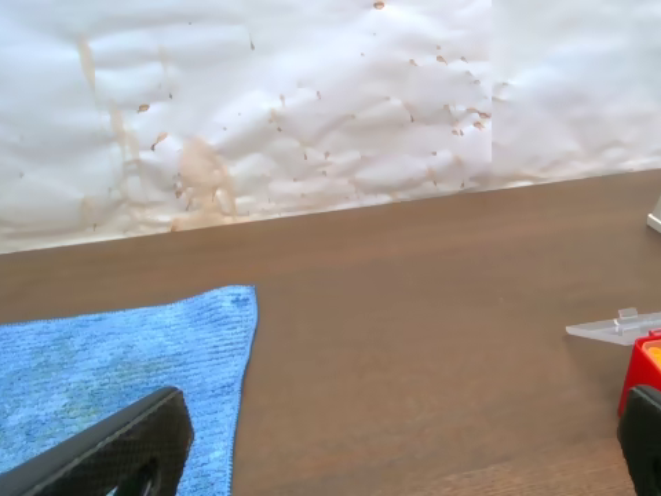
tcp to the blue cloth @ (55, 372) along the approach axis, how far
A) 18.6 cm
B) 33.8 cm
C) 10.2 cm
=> A
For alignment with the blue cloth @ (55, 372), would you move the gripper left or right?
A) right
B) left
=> B
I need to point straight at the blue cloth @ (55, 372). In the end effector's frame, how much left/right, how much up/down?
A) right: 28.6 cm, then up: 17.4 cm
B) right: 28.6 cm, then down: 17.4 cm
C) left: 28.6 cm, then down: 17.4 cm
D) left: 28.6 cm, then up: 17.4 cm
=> C
